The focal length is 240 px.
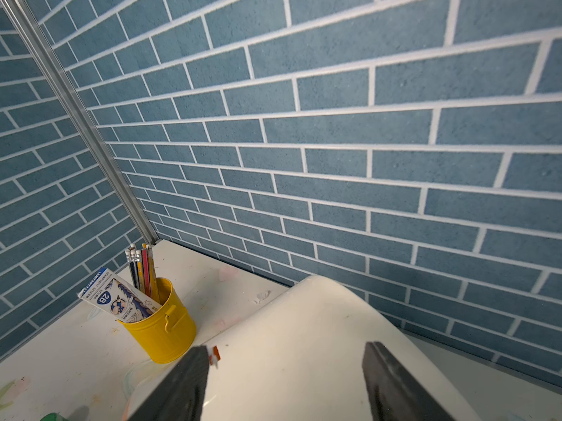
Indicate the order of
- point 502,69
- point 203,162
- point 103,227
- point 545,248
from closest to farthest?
point 502,69 < point 545,248 < point 203,162 < point 103,227

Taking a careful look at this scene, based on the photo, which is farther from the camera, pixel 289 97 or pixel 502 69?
pixel 289 97

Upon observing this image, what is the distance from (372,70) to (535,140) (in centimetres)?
15.6

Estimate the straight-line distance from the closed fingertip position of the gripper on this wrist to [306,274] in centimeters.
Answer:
40.4

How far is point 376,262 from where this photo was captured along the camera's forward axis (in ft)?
1.237

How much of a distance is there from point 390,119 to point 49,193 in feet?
2.523

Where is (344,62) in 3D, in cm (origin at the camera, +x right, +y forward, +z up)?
(6.8, 25.7, 14.7)

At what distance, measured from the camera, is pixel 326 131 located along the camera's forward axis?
1.002 feet

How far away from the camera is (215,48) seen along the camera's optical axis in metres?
0.327

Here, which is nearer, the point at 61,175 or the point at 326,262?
the point at 326,262

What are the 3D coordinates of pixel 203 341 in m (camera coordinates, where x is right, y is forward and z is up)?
(-0.150, 0.449, -0.237)

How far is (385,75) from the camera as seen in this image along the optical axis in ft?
0.804

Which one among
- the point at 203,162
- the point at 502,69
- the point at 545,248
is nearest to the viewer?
the point at 502,69

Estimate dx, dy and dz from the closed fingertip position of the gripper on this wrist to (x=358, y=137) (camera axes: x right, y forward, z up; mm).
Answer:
(93, 195, 136)

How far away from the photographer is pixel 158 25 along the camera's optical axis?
1.167 ft

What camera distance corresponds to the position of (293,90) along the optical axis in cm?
30.1

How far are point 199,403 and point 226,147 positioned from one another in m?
0.375

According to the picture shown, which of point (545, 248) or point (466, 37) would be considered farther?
point (545, 248)

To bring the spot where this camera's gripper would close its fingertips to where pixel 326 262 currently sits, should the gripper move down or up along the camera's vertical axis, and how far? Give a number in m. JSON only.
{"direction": "down", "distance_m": 0.037}

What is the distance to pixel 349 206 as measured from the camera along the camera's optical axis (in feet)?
1.134

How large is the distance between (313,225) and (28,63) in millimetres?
714

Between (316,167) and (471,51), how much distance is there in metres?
0.188

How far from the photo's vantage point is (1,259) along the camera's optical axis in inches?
20.88

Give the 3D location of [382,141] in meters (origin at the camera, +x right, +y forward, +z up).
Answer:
(0.118, 0.277, 0.074)

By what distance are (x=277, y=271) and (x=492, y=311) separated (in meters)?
0.368

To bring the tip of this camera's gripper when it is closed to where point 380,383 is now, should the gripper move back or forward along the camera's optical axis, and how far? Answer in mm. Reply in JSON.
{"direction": "back", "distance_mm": 17}

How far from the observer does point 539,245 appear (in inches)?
9.86
